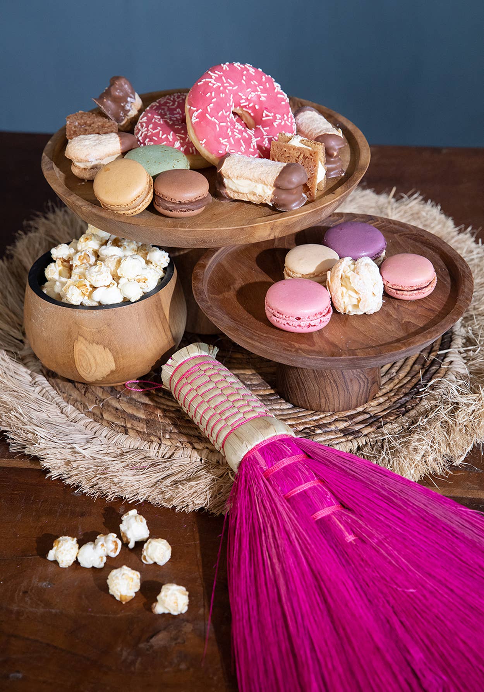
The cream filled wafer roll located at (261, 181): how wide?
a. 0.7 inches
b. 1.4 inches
b. 1.4 inches
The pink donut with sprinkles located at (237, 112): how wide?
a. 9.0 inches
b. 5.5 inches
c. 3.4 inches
c. 3.4 inches
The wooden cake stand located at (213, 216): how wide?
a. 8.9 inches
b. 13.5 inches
a. 8.9 inches
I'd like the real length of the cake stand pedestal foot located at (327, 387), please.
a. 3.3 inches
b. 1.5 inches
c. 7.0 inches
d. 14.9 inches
a. 3.3 inches
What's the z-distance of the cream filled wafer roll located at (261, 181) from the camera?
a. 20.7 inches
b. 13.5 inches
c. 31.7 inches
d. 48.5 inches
c. 31.7 inches
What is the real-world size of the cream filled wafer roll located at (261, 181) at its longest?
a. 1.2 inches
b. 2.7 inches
b. 2.7 inches
